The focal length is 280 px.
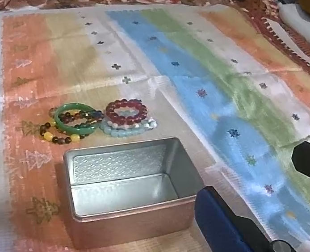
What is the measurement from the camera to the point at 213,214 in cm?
10.3

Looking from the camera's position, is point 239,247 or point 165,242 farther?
point 165,242

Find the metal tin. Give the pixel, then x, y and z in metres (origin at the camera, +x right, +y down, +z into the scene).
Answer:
(130, 190), at (-0.029, 0.082, 0.341)

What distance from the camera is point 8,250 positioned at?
0.786ft

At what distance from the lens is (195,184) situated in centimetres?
30.3

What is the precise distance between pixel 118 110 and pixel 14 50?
11.53 inches

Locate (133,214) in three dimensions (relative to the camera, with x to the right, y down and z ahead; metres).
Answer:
(-0.017, 0.083, 0.250)

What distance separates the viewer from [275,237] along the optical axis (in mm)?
320

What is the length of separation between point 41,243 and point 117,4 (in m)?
0.805

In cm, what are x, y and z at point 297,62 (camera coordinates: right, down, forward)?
(48.3, -19.6, 80.3)

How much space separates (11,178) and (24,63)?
0.296 metres

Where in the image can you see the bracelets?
[96, 117]

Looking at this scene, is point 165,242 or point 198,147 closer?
point 165,242

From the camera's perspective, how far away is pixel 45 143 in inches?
14.79

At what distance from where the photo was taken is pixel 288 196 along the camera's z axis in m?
0.389

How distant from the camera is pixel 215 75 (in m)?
0.600

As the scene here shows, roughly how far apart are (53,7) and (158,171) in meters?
0.678

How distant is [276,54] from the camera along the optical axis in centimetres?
80.3

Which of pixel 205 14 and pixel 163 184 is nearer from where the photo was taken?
pixel 163 184
